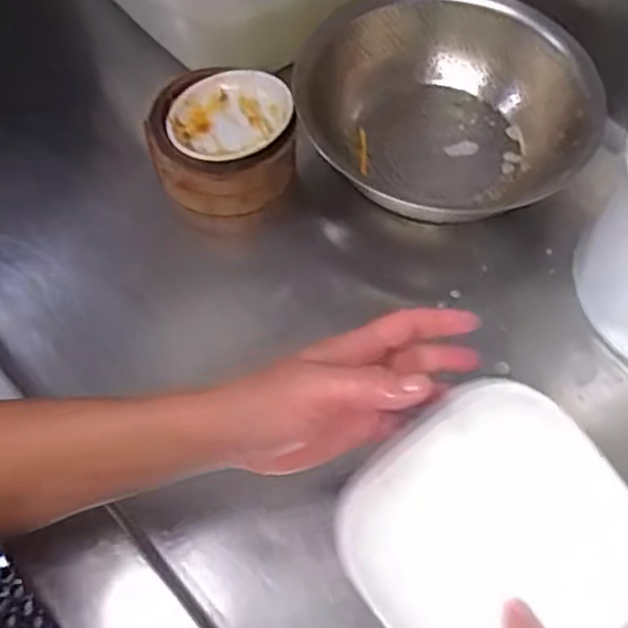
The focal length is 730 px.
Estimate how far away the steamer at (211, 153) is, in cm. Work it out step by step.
Endpoints: (145, 141), (296, 141)
Physical size ≈ 13.9 cm
Size in the image = 296 - 145 = 151 px
Depth = focal length · physical size / size in the image = 730 · 13.9 / 151 = 67.2 cm
